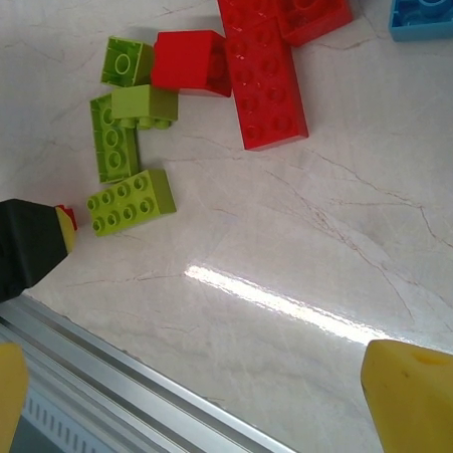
Query: In a coordinate system for this image where y increases upward, would the blue lego at pixel (437,5) get a lower y value than the lime brick at pixel (136,201)?
A: no B: yes
Result: A
Query: If fog creeps into the image from the top edge, which of the lime brick at pixel (136,201) or the blue lego at pixel (437,5) is swallowed first?
A: the lime brick B: the blue lego
Result: B
Query: Copying the photo's arrangement of the blue lego at pixel (437,5) and the lime brick at pixel (136,201) onto a shelf, which side would the blue lego at pixel (437,5) occupy, right or left?
A: right B: left
Result: A
Query: Trimming one side off the image so that the blue lego at pixel (437,5) stays in, which side goes, the right or left?
A: left B: right
Result: A
Query: On which side should I place a label so it stays clear of the lime brick at pixel (136,201), right or left?
A: left B: right
Result: B
